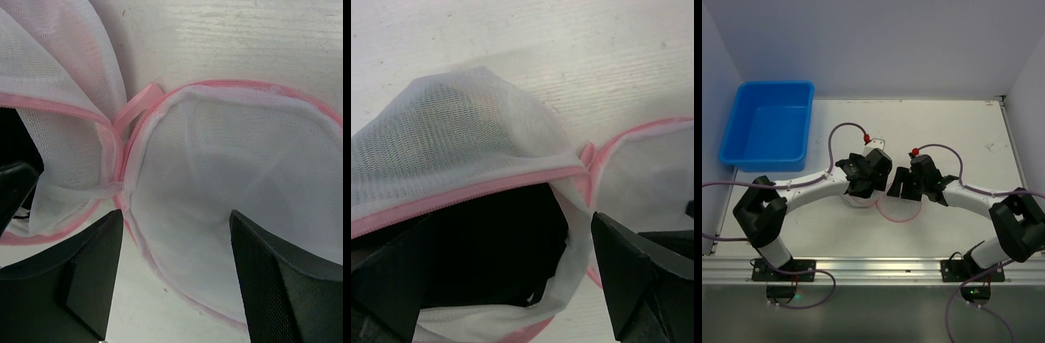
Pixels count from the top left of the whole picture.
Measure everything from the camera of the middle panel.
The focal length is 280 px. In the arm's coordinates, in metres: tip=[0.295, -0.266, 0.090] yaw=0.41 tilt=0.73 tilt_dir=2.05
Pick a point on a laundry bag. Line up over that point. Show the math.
Laundry bag: at (445, 135)
Where the gripper would land: (524, 205)
Gap right in the picture: about -0.028 m
Gap up in the picture: about 0.044 m
Picture right, in the arm's axes = (cos(yaw), sin(yaw)) = (cos(0.41), sin(0.41)) = (0.917, 0.399)
Picture up, in the arm's axes = (-sin(yaw), cos(yaw)) = (-0.399, 0.917)
Move = gap right * picture right + gap up * picture up = -0.028 * (0.917, 0.399) + 0.044 * (-0.399, 0.917) = (-0.043, 0.029) m
Target = tip + move = (0.295, -0.266) + (-0.043, 0.029) = (0.252, -0.237) m
Distance to move = sqrt((-0.043)^2 + 0.029^2) = 0.052 m
Lined up to begin with (within 0.02 m)? 0.052 >= 0.02, so no
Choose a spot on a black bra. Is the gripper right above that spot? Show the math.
Black bra: at (495, 235)
Where the gripper would land: (524, 205)
Gap right in the picture: about -0.018 m
Gap up in the picture: about -0.018 m
Picture right, in the arm's axes = (cos(yaw), sin(yaw)) = (cos(0.41), sin(0.41)) = (0.917, 0.399)
Picture up, in the arm's axes = (-sin(yaw), cos(yaw)) = (-0.399, 0.917)
Move = gap right * picture right + gap up * picture up = -0.018 * (0.917, 0.399) + (-0.018) * (-0.399, 0.917) = (-0.009, -0.024) m
Target = tip + move = (0.295, -0.266) + (-0.009, -0.024) = (0.286, -0.290) m
Distance to move = sqrt((-0.009)^2 + (-0.024)^2) = 0.026 m
Lined up (within 0.02 m)? 0.026 >= 0.02, so no
